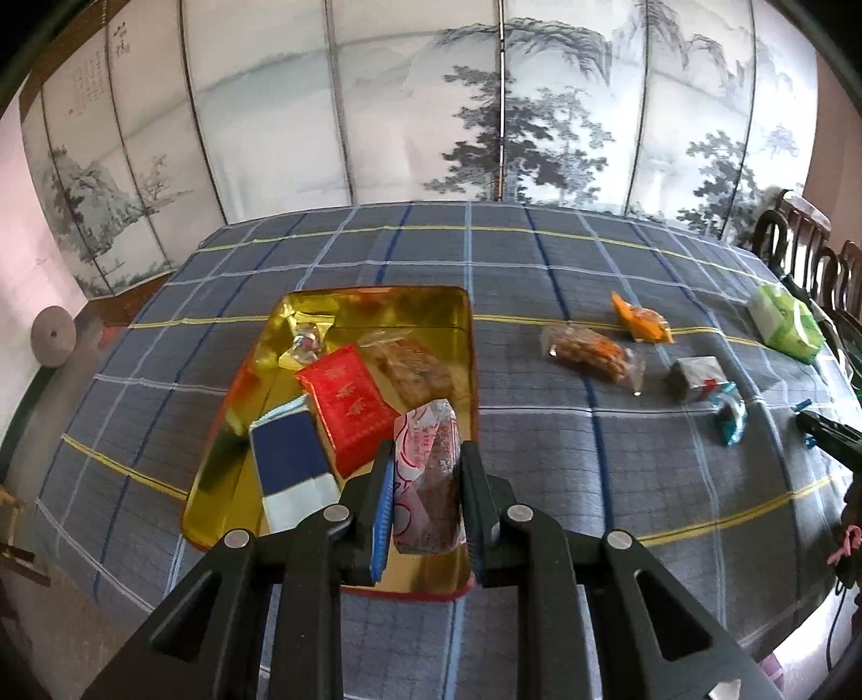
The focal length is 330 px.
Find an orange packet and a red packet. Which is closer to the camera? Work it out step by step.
Orange packet: pixel (642, 321), depth ≈ 26.8 cm
Red packet: pixel (347, 400), depth ≈ 24.2 cm
Compare the depths: 24.2 < 26.8
Closer to the camera: red packet
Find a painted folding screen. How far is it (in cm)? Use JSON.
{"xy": [485, 108], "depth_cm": 73.5}
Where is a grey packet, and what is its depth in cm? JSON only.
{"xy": [695, 374], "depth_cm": 22.9}
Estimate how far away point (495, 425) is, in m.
0.24
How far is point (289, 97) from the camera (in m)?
0.71
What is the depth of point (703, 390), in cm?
22.4
